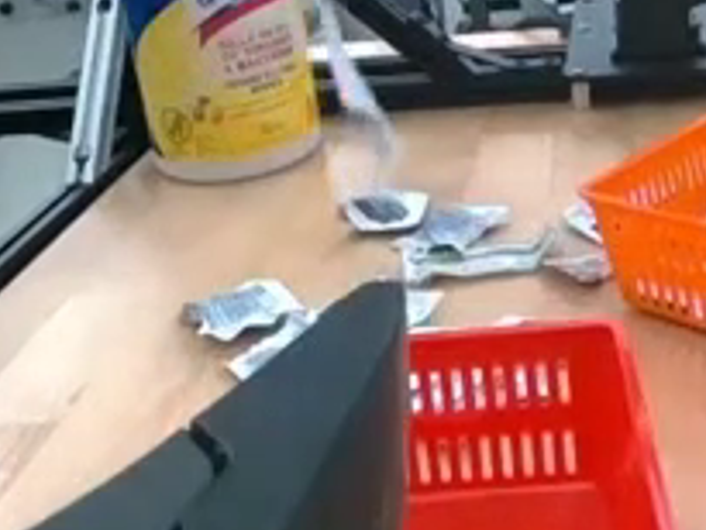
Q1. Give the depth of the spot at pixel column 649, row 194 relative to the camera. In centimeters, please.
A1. ~53.7 centimeters.

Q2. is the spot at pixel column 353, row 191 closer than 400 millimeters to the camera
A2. No.

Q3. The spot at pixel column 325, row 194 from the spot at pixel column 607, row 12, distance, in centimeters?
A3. ~29.0 centimeters.

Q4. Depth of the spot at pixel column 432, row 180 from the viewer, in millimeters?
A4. ~712 millimeters.

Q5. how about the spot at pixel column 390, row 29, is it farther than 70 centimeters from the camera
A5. Yes.

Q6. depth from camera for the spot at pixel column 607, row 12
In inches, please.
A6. ~33.3 inches.

